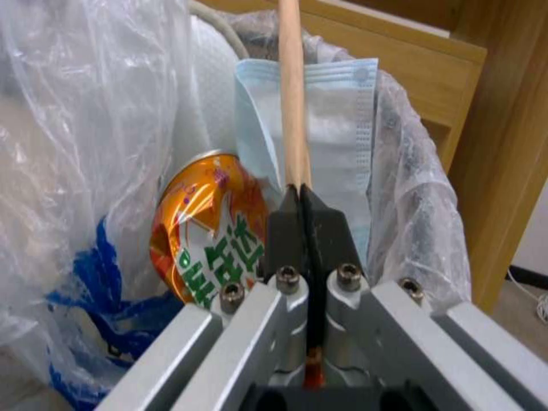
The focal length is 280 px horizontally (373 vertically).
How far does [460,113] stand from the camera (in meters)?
0.434

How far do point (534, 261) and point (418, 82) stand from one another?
1.194 meters

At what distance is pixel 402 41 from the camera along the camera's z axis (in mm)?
415

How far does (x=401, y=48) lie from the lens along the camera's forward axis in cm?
41.7

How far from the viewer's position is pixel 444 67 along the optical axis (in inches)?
16.48

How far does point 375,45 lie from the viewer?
41.7cm

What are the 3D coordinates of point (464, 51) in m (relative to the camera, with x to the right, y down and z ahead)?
(0.282, -0.173, 0.411)

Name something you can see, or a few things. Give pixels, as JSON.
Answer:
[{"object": "pale blue mask", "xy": [342, 131]}, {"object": "orange wrapper", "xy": [205, 239]}]

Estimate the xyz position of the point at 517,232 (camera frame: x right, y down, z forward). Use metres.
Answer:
(0.384, 0.031, 0.437)

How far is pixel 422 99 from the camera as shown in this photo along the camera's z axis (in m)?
0.432

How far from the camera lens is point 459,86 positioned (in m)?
0.424

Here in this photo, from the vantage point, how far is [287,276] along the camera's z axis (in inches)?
3.75
